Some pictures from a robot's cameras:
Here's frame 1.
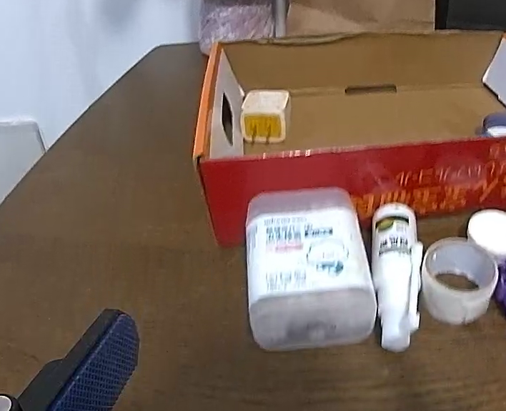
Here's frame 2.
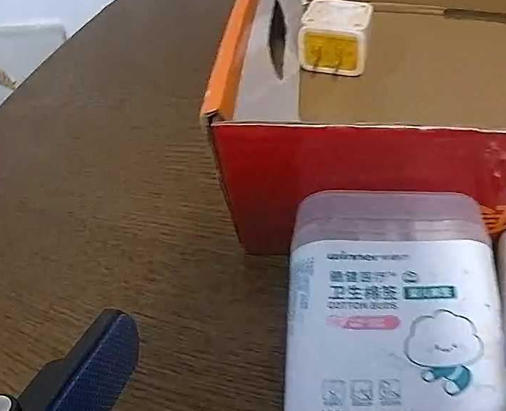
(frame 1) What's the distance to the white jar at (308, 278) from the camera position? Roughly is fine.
Roughly 21 cm.
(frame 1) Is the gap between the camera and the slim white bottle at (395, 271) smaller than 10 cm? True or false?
False.
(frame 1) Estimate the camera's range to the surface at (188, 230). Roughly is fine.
It's about 31 cm away.
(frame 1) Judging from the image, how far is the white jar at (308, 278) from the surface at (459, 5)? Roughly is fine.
Estimated: 43 cm.
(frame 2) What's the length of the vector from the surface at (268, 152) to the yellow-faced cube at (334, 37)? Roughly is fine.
Best guess: 13 cm.
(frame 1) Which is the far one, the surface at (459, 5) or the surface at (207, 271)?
Looks like the surface at (459, 5).
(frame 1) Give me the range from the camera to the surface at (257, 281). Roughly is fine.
The camera is 22 cm from the surface at (257, 281).
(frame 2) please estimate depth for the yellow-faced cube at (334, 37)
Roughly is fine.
It's roughly 23 cm from the lens.
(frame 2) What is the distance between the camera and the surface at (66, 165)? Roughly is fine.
It's about 23 cm away.
